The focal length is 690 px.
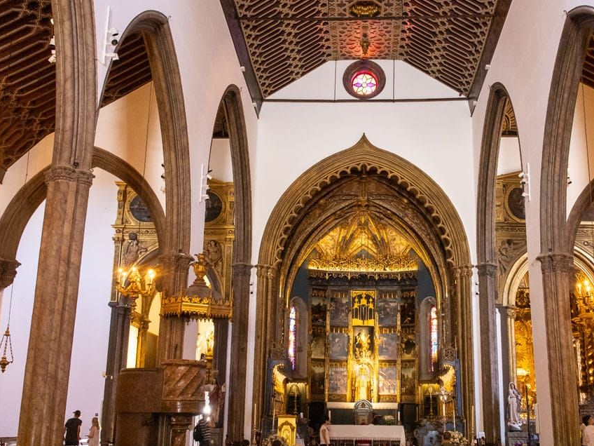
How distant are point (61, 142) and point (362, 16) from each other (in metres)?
10.00

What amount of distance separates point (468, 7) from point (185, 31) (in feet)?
20.9

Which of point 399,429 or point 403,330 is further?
point 403,330

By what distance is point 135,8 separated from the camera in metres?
9.14

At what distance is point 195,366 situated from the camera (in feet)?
31.5

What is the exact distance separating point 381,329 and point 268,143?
414 inches

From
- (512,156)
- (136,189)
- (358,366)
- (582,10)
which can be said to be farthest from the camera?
(358,366)

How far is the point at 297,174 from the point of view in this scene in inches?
699

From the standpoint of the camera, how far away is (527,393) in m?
16.8

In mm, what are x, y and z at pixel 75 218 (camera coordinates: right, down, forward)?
(-2283, -41, 7370)

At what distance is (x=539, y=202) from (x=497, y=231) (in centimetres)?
563

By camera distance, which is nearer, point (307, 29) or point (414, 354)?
point (307, 29)

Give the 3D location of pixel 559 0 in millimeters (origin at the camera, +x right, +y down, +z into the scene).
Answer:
(3923, -3321, 10264)

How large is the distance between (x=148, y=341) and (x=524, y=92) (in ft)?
38.3

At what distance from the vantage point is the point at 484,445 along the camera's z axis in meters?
14.7

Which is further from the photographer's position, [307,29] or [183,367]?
[307,29]

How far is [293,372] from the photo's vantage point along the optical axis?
24348 millimetres

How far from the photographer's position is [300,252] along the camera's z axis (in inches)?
830

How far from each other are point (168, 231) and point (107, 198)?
7.90 meters

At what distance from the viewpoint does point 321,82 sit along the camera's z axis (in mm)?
18547

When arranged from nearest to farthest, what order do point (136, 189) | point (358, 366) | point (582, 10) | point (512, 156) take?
point (582, 10) < point (136, 189) < point (512, 156) < point (358, 366)

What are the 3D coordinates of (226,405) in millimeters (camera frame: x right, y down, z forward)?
(-1628, 4255, 16171)

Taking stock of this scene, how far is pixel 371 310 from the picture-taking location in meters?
26.0
